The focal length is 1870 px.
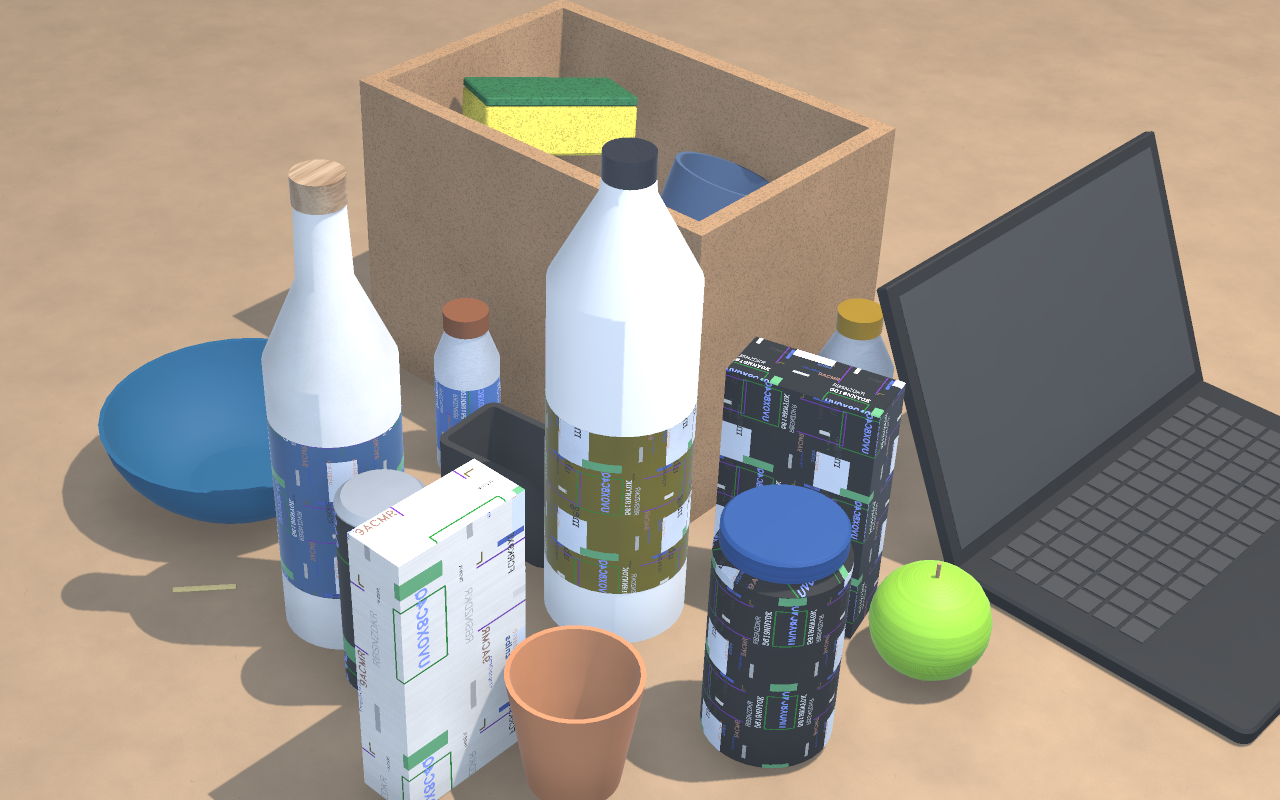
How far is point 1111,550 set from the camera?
1201mm

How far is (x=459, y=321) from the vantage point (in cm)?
119.8

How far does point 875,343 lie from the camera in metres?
1.195

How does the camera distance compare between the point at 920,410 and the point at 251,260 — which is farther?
the point at 251,260

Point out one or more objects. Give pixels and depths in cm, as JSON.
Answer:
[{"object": "jar", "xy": [775, 625], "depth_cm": 98.2}, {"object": "laptop", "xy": [1097, 443], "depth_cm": 128.1}]

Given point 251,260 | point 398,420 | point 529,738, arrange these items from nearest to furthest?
point 529,738
point 398,420
point 251,260

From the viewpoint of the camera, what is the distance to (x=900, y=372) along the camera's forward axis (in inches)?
45.11

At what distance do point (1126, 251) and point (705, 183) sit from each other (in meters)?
0.302

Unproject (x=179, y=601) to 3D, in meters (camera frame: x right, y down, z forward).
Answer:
(-0.283, 0.124, 1.148)

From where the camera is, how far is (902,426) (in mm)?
1329

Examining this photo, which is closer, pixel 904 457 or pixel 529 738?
pixel 529 738

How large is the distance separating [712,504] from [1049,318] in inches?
10.06

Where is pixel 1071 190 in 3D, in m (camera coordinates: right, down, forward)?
(0.289, -0.140, 1.251)

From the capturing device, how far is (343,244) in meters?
0.993

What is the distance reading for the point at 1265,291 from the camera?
4.924 feet

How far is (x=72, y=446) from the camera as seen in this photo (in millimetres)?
1275

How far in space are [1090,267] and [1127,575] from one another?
21.9 centimetres

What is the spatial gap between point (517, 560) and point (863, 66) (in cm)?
98.1
